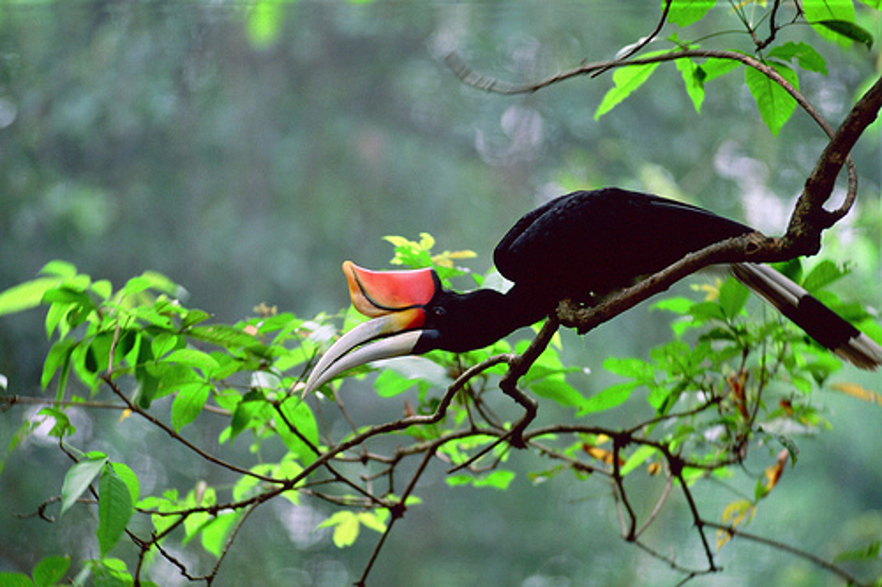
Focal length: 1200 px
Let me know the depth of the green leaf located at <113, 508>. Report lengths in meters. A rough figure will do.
approximately 1.80 meters
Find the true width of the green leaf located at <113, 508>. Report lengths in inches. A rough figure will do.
approximately 2 inches
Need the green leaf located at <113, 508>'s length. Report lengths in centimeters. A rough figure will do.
approximately 13 centimeters
